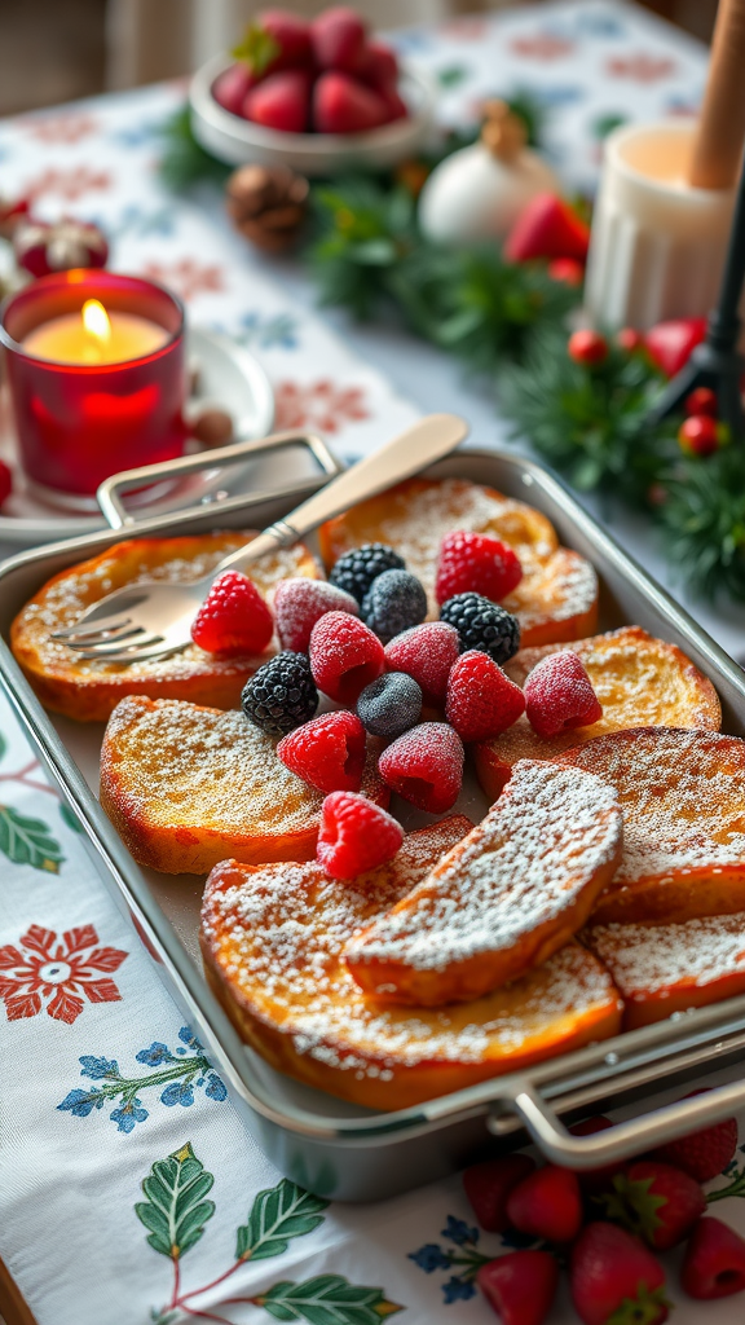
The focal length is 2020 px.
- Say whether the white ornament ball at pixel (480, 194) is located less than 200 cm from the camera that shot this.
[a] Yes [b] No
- a
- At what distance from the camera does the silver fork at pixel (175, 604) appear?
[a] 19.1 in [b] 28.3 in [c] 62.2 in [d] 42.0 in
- b
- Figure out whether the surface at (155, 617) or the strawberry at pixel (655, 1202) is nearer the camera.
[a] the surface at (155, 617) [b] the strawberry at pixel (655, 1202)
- b
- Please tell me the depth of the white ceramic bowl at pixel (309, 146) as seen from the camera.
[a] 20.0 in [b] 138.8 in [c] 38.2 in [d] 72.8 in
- c
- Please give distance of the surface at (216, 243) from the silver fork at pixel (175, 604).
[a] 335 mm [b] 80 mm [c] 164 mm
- a
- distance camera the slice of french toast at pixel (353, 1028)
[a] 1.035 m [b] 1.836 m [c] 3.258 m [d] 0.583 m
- d
